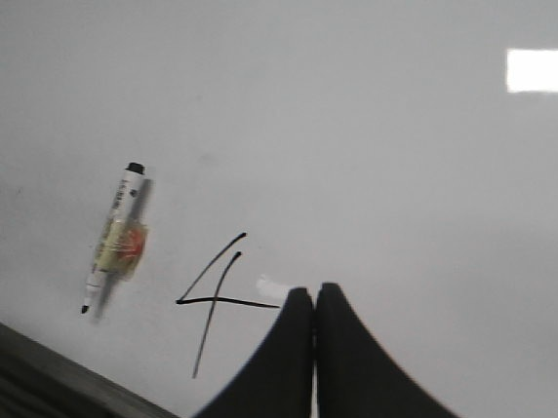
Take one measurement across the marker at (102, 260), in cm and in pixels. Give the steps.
True span ≈ 13.3 cm
Endpoints: (84, 313), (137, 164)
Apparent span = √((137 - 84)² + (313 - 164)²) = 158 px
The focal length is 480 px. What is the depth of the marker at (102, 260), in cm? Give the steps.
Depth = focal length × true span / apparent span = 480 × 13.3 / 158 = 40.4 cm
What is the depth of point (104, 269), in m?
0.404
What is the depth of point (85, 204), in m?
0.474
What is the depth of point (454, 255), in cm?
29.2
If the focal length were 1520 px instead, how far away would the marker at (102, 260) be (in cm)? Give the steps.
Depth = focal length × true span / apparent span = 1520 × 13.3 / 158 = 127.9 cm
